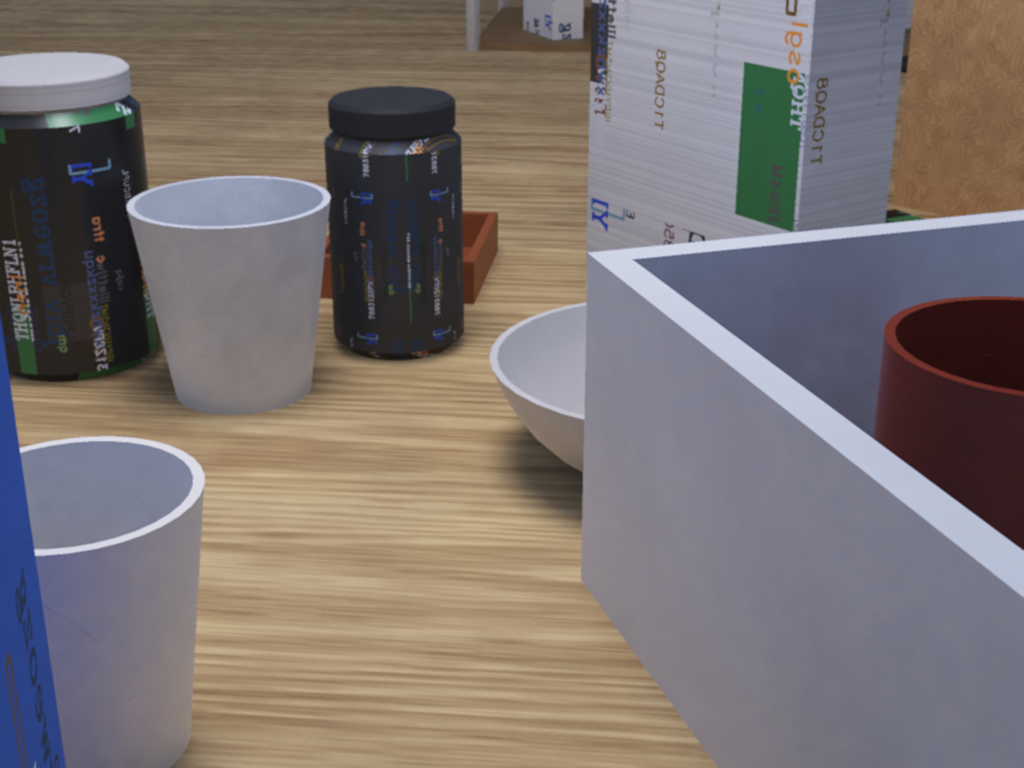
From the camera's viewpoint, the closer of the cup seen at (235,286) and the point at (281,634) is the point at (281,634).
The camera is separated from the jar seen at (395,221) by 66.6 centimetres.
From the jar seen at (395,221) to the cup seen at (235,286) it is 9.4 centimetres.
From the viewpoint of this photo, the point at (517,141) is 114.3 centimetres away.
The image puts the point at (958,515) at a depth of 29.0 centimetres.
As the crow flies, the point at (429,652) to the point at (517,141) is 73.9 centimetres.
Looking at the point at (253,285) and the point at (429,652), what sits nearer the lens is the point at (429,652).
